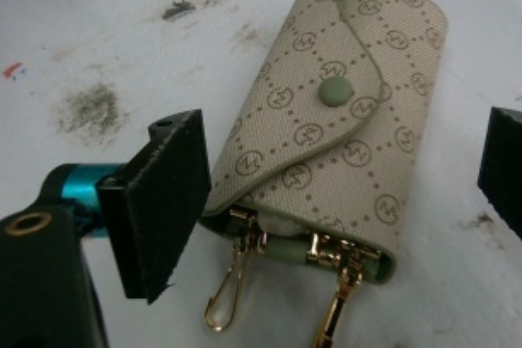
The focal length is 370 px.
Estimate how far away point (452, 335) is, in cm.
10.6
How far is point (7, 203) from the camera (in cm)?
13.5
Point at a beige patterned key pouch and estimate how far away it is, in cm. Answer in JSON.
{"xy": [314, 169], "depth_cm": 10.4}
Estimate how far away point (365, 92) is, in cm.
11.0
